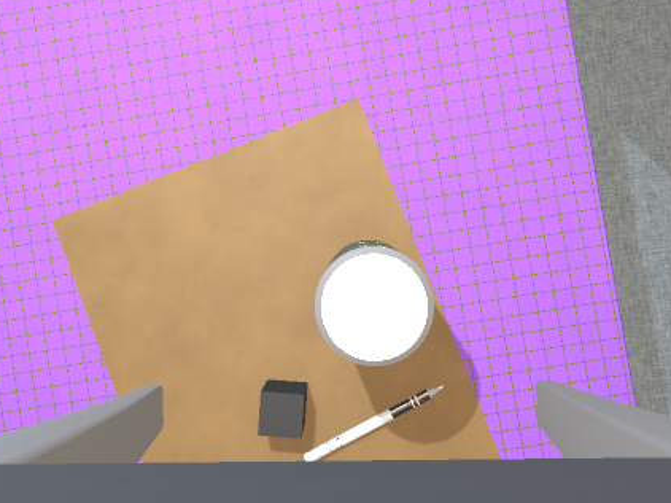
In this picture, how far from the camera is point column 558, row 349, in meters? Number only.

0.429

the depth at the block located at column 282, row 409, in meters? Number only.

0.405

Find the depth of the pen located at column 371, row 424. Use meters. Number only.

0.427

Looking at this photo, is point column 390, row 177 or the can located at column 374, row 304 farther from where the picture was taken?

point column 390, row 177

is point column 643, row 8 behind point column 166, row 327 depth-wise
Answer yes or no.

Yes

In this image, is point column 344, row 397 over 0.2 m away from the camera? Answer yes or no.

Yes

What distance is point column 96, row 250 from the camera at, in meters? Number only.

0.436

